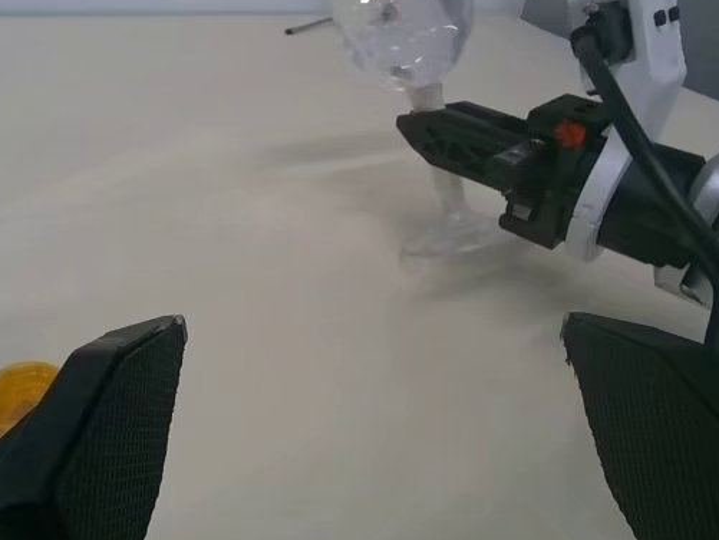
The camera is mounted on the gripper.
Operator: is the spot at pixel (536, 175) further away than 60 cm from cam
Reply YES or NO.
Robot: NO
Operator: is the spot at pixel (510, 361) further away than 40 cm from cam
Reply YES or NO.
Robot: NO
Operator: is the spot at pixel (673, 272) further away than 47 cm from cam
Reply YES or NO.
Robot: NO
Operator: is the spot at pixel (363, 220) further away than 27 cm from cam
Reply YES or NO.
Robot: YES
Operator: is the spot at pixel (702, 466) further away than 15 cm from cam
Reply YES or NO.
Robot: NO
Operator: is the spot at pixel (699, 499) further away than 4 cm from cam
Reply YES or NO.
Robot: YES
